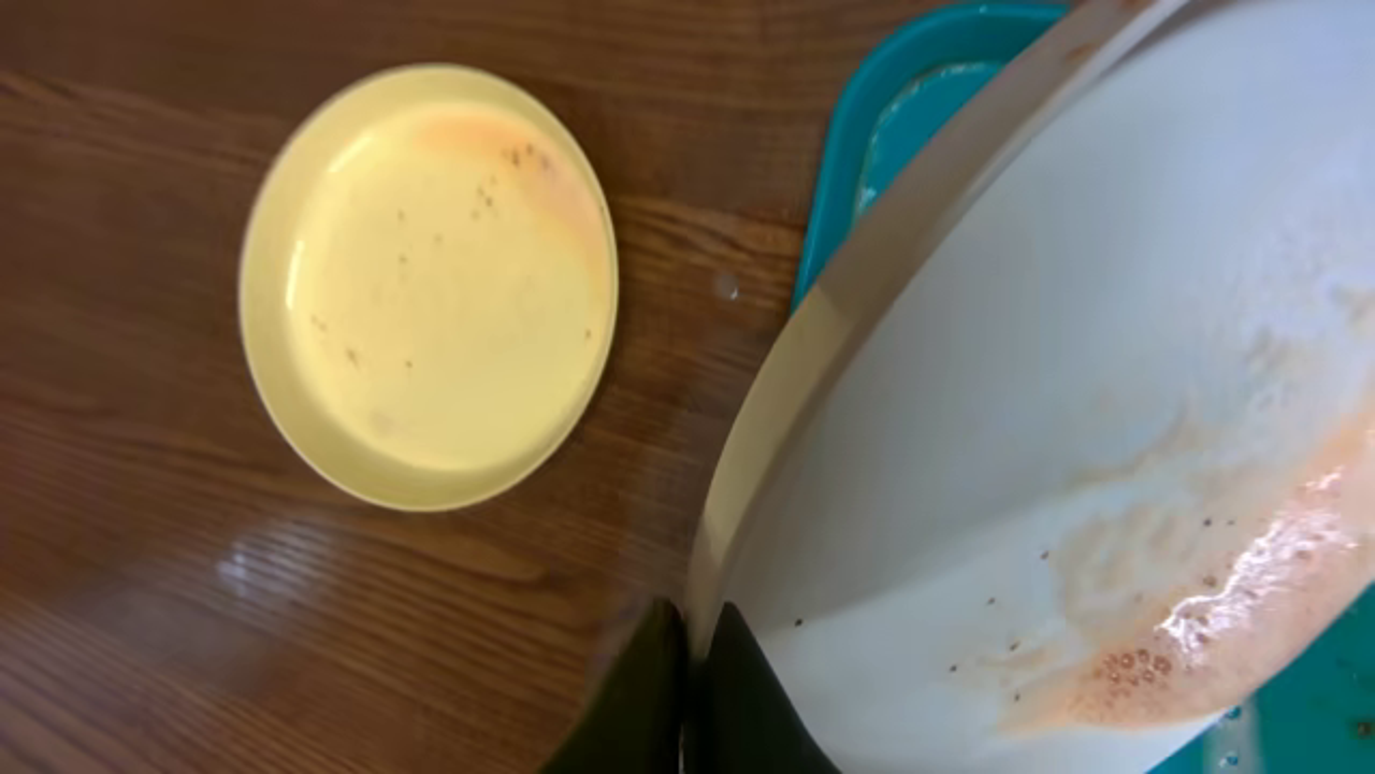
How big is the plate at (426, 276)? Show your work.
Physical size ~ 18.9 cm
Edges: (427, 65), (427, 508)
Size in the image = 508 - 65 = 443 px
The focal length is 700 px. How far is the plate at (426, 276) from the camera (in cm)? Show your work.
Distance = focal length * physical size / size in the image = 700 * 18.9 / 443 = 29.9 cm
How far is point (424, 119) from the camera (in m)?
0.307
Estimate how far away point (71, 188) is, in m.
0.371
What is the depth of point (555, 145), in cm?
28.7
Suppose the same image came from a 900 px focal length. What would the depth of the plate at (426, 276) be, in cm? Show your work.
Distance = focal length * physical size / size in the image = 900 * 18.9 / 443 = 38.4 cm
